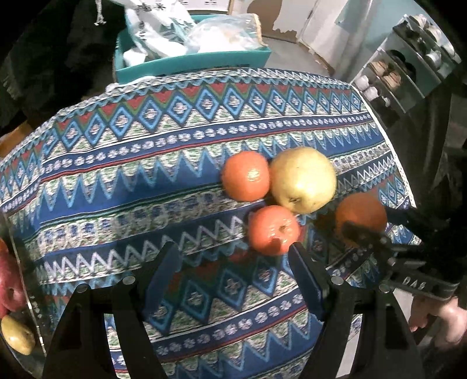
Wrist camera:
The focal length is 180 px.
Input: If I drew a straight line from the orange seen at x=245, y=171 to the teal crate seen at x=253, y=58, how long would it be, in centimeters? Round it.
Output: 34 cm
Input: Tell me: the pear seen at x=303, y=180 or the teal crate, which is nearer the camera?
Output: the pear
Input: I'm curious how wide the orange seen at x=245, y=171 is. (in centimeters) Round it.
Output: 4 cm
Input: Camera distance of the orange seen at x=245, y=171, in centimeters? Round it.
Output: 15 cm
